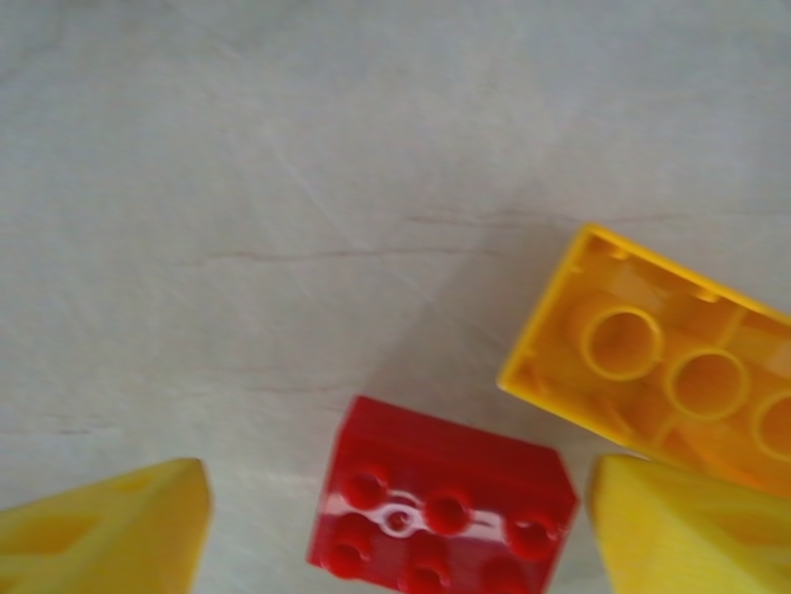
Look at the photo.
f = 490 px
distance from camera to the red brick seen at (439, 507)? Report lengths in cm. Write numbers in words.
Nine centimetres.
